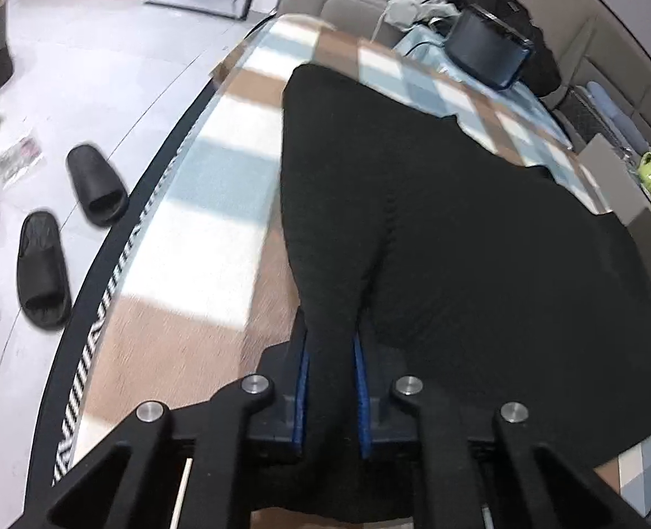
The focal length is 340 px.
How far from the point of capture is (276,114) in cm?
26.9

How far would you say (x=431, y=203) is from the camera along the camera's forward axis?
23.4 cm

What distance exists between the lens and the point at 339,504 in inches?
4.52

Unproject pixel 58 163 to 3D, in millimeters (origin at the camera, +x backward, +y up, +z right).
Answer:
(-730, 264, -760)

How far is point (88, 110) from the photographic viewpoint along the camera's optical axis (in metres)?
0.873

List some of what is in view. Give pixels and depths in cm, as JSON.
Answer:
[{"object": "checked cloth", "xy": [207, 191], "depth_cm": 19.8}, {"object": "black garment", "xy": [452, 235], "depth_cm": 22.5}]

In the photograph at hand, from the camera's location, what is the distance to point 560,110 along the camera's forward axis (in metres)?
2.257

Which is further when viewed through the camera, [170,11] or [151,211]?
[170,11]

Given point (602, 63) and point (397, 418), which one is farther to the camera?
point (602, 63)

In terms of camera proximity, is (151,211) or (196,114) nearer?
(151,211)

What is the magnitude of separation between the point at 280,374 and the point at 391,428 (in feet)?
0.109

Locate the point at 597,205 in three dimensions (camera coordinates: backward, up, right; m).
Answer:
(-0.493, 0.097, 0.512)

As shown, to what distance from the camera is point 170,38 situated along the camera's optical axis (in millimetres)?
1261

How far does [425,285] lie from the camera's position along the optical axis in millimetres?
195

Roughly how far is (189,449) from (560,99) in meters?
3.383

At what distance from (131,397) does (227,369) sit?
47mm

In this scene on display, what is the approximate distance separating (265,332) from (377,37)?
164.5 cm

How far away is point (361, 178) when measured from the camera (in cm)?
22.1
